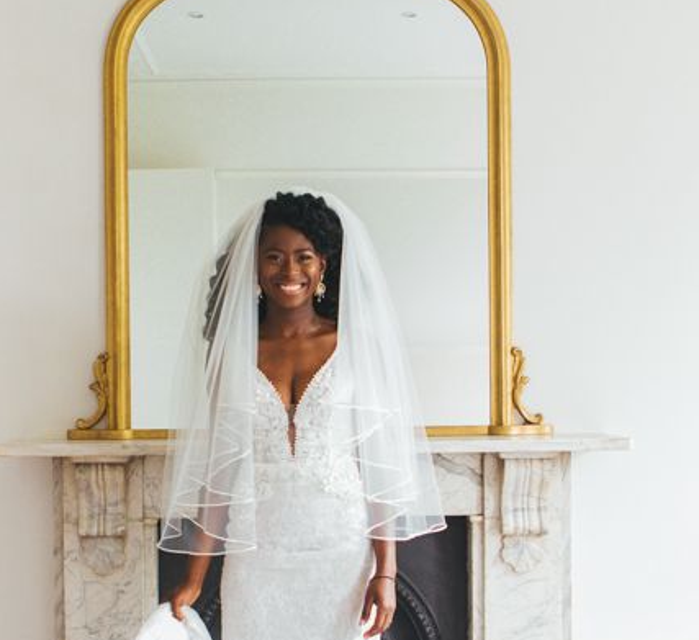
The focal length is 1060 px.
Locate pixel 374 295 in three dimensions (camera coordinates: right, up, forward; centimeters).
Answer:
(6, 6, 248)

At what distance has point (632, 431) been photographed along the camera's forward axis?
10.8 feet

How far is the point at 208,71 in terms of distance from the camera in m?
3.22

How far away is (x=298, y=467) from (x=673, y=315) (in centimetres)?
148

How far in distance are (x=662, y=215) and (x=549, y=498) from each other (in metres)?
0.94

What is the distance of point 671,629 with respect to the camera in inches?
129

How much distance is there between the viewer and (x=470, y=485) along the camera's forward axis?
3145mm

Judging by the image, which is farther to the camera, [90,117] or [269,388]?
[90,117]

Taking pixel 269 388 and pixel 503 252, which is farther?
pixel 503 252

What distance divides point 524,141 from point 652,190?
42 cm

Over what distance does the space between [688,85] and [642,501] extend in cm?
128

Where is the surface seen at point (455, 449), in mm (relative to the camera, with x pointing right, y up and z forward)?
(302, -369, 3013)

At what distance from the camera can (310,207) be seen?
8.28ft

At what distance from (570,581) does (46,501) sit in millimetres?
1615

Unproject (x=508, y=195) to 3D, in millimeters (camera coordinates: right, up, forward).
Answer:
(476, 372, 3268)

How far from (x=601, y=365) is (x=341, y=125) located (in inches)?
42.6

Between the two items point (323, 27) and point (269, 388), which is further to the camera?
point (323, 27)

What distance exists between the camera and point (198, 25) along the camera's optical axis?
3.24m

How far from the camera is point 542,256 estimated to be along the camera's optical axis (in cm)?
330

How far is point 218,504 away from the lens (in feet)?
7.83

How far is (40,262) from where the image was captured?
3196 mm
